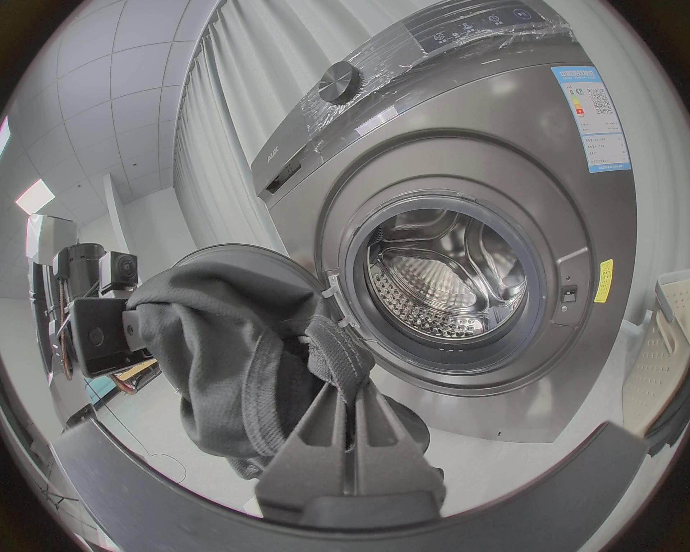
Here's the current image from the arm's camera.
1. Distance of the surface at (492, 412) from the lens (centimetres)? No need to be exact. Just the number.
27
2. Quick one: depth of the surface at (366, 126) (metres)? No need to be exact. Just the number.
0.19
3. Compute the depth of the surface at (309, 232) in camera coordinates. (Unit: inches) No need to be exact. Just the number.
14
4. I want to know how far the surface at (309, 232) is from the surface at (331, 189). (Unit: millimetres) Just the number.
103
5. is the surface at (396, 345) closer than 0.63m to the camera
Yes.
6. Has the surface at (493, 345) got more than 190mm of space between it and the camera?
Yes.
